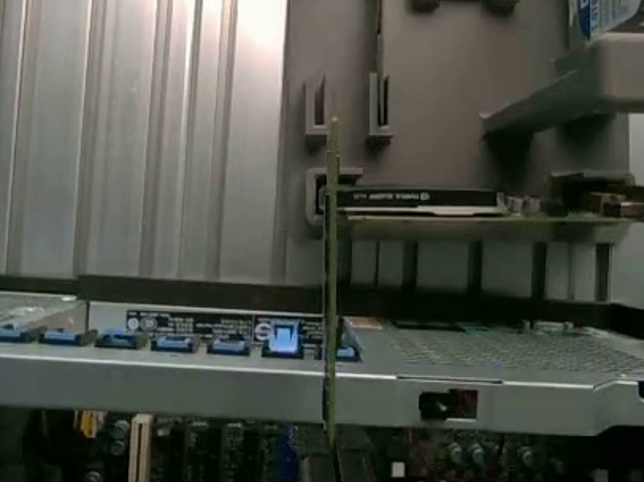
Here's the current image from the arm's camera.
From this vantage point, how far off is the holder at <429, 65>?
1. 15 inches
2. 32 inches
Answer: 1.
From this vantage point, how far off is the spot at pixel <245, 116>?
1. 9 inches
2. 15 inches
Answer: 2.
From this vantage point, how far off is the spot at pixel <635, 145>?
1. 15 inches
2. 5 inches
3. 29 inches
4. 8 inches
Answer: 1.
From this vantage point, how far off is the spot at pixel <383, 18>?
1. 1 inch
2. 7 inches
3. 3 inches
4. 15 inches
Answer: 4.
From this vantage point, how far off is the spot at pixel <376, 149>?
1. 29 inches
2. 15 inches
Answer: 2.
From this vantage point, how far off is the spot at pixel <614, 260>?
1. 10 inches
2. 15 inches
3. 23 inches
4. 7 inches
Answer: 2.
The spot at pixel <314, 205> to the holder at <429, 65>, how far?
1. 10 inches
2. 5 inches
3. 22 inches
Answer: 2.
Would you say the spot at pixel <314, 205> sits under 30 inches away from the camera?
1. No
2. Yes
Answer: 2.
